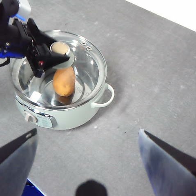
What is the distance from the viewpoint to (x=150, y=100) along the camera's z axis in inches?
23.51

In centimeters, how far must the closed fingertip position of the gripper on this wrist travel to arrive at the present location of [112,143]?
40.6

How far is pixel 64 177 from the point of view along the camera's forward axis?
0.473 m

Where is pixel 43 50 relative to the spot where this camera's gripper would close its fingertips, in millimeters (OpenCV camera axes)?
(-105, -122, 235)

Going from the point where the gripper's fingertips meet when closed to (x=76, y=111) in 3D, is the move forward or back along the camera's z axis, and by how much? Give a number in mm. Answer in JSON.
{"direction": "forward", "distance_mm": 299}

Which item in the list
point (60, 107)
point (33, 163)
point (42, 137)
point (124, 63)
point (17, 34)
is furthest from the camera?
point (124, 63)

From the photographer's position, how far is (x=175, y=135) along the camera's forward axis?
1.786ft

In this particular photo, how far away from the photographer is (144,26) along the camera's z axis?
2.493ft

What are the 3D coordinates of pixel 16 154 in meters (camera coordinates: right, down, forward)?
(-0.042, 0.029, 0.093)

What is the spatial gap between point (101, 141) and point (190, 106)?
0.988 feet

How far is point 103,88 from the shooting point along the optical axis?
46.4 centimetres

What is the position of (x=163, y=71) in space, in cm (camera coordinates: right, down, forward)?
(22.9, -9.2, 65.4)

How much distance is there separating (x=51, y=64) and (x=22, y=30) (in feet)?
0.290

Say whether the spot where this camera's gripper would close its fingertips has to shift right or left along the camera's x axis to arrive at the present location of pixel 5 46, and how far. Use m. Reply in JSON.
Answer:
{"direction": "left", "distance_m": 0.165}

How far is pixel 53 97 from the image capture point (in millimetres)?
543

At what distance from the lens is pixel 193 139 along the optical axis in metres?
0.541

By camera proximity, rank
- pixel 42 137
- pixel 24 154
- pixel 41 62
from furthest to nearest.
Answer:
1. pixel 42 137
2. pixel 41 62
3. pixel 24 154

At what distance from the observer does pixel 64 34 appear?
499mm

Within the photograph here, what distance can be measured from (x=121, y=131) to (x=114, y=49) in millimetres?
321

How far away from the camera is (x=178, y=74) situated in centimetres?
65.0

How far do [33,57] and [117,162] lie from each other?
1.114ft

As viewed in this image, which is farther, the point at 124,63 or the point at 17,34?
the point at 124,63

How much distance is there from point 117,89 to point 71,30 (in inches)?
12.64

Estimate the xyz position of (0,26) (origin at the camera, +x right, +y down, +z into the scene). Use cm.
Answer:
(-16.9, -12.4, 31.1)

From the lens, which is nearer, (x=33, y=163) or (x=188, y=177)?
(x=188, y=177)

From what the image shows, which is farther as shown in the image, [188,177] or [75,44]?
[75,44]

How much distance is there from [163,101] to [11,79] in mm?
450
